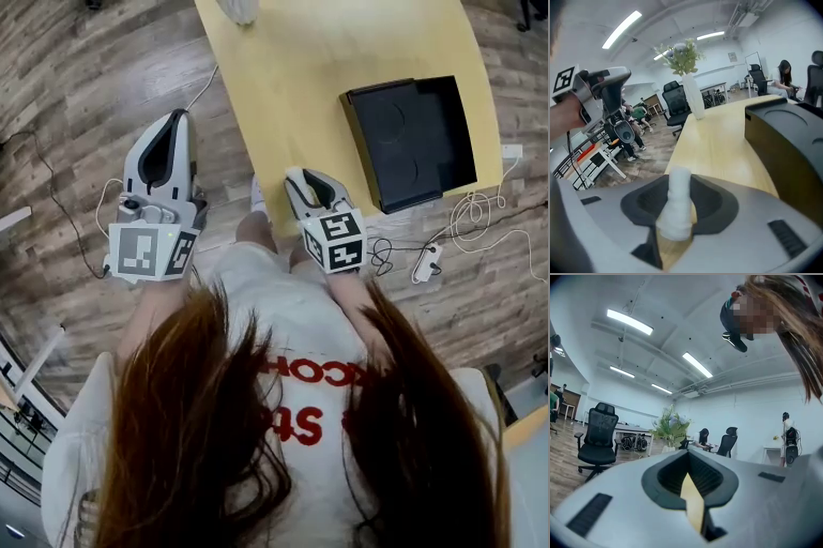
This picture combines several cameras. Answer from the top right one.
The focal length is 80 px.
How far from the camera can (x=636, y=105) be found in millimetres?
5142

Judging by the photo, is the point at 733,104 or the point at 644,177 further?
the point at 644,177

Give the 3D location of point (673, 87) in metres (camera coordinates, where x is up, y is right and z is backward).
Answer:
(1.011, -0.255, -1.479)

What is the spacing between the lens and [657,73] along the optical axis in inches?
156.97

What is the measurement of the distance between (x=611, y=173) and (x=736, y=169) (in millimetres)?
2461

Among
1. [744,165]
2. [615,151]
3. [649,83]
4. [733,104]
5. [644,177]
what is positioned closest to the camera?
[744,165]

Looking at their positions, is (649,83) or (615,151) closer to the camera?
(615,151)

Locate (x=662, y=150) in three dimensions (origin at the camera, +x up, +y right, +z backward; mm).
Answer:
(-286, -484, -1554)

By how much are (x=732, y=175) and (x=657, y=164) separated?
132.4 centimetres

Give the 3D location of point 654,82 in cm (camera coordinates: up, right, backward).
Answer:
(342.5, -196.7, -431.9)

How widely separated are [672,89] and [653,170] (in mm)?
1586

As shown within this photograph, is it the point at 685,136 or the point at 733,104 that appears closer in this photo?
the point at 685,136

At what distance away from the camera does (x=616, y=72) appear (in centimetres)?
12.5

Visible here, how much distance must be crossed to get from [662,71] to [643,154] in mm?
4874

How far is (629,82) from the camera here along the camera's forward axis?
104.54 inches

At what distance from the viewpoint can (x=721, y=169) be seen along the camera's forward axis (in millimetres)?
155

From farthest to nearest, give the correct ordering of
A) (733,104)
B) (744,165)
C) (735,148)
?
(733,104) > (735,148) > (744,165)

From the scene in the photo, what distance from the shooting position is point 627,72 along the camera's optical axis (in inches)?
5.91

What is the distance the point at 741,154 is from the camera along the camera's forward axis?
0.16 metres

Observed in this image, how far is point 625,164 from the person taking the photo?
155.5 centimetres

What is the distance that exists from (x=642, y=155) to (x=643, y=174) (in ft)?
1.92

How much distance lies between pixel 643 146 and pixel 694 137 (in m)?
1.93

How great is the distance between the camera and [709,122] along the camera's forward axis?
34.2 cm
